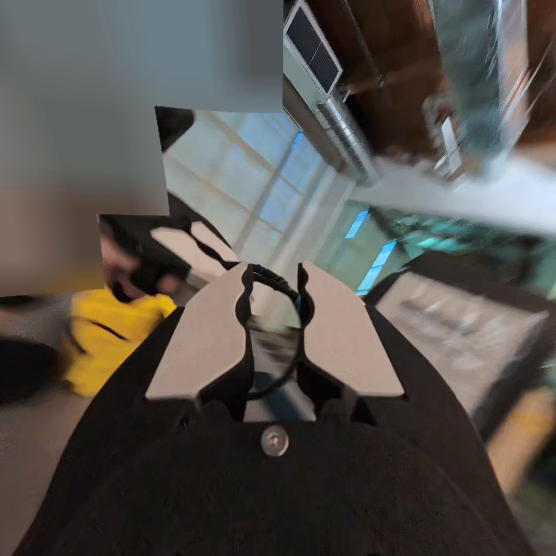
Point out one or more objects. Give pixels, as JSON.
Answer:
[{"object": "cable", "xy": [270, 278]}]

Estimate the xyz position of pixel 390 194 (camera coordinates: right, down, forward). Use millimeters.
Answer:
(1528, -1135, 3168)

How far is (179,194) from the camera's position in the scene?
2.680 meters

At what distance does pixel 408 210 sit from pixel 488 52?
1.653m

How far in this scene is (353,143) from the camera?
285.7 centimetres

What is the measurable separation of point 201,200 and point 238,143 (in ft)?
2.737

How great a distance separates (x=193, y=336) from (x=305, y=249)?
12.233 feet

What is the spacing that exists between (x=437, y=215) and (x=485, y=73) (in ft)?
4.634

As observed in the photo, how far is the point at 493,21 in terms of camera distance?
1282mm

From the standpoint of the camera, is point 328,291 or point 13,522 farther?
point 13,522

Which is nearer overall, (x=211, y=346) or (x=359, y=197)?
(x=211, y=346)

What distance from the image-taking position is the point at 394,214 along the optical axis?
3.953 metres

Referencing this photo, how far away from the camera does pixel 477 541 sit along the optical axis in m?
0.038

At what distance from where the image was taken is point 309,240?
374.5 centimetres

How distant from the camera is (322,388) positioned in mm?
69

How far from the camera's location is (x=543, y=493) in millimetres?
3263

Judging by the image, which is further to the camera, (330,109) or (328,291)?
(330,109)

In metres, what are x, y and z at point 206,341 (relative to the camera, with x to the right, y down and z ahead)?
(-0.024, 0.021, 0.079)
